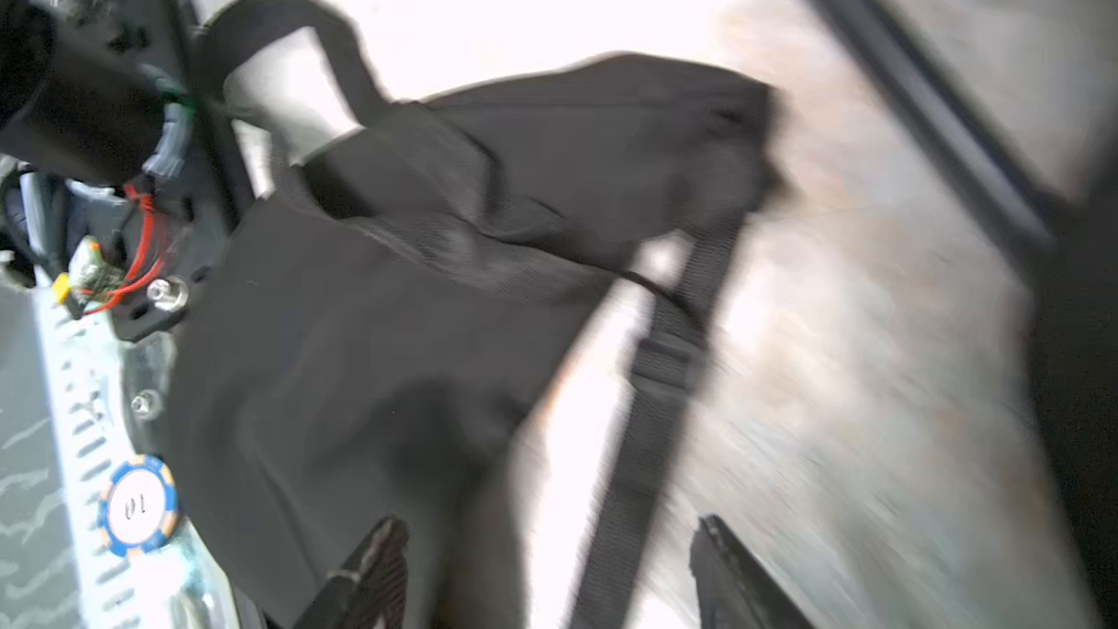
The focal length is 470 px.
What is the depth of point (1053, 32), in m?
0.20
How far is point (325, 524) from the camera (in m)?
0.16
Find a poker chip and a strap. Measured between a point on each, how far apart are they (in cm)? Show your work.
Poker chip: pixel (136, 503), depth ≈ 20.4 cm
Strap: pixel (665, 366), depth ≈ 18.5 cm
Offset in the image plane ≈ 23.2 cm
Depth offset = 20.4 − 18.5 = 1.9 cm
Total distance = √(offset in the image plane² + depth offset²) = √(23.2² + 1.9²) = 23.3 cm
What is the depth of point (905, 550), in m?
0.16
